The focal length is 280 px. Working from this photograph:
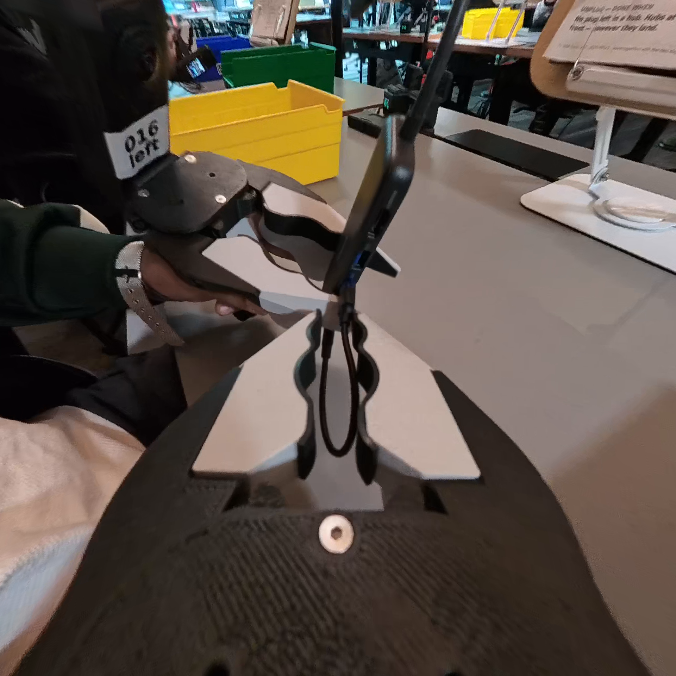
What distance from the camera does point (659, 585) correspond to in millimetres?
147

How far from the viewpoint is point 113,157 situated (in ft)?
0.475

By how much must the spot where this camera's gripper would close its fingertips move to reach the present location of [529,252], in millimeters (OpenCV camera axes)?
(226, -87, 183)

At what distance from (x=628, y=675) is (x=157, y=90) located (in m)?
0.232

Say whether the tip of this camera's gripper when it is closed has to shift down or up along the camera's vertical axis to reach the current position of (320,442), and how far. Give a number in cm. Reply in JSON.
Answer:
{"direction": "down", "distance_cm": 8.9}

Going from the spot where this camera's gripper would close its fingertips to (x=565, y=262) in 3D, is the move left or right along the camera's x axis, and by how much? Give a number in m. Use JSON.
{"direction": "right", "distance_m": 0.256}

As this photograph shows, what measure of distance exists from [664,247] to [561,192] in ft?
0.496

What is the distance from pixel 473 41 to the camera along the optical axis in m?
1.627

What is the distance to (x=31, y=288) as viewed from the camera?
0.745 feet

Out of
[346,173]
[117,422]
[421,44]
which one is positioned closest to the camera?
[117,422]

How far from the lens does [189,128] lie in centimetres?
49.5

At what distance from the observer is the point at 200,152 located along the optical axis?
0.185 m

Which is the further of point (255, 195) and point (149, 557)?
point (255, 195)

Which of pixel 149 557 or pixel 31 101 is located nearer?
pixel 149 557

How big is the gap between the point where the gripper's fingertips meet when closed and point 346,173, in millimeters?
447

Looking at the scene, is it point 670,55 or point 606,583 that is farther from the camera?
point 670,55

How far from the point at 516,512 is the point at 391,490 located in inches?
1.09

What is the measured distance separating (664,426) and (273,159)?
507 mm

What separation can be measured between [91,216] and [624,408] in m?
0.480

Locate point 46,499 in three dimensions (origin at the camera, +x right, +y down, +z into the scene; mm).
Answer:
(-183, 102, 178)

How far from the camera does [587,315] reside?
0.268 metres

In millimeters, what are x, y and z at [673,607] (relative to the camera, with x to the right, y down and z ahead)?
(168, 135, 142)

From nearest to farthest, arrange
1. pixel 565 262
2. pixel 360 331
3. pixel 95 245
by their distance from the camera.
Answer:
pixel 360 331 → pixel 95 245 → pixel 565 262

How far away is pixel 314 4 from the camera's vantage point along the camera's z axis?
4.492 m

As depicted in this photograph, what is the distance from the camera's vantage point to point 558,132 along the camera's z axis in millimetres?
2318

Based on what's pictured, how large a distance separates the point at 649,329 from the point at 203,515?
36.6 centimetres

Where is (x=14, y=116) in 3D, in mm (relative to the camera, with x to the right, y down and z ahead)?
(-757, -518, 663)
